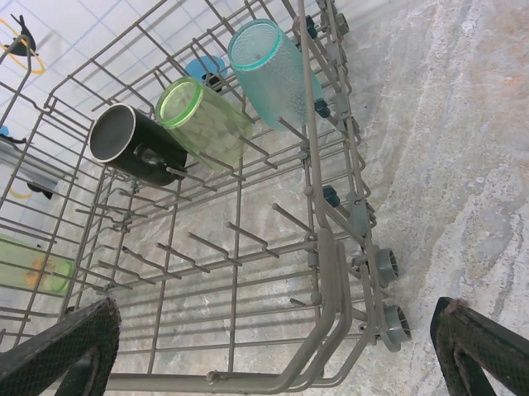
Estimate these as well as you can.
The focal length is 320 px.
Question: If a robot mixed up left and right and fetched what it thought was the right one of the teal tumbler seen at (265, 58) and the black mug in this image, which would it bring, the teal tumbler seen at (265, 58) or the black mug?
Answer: the black mug

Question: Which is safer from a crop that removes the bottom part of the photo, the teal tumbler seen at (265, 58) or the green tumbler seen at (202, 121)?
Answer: the teal tumbler

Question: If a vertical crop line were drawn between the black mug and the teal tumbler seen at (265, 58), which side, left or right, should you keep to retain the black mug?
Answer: left

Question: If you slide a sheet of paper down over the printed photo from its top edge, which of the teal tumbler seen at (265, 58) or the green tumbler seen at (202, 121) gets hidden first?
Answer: the teal tumbler

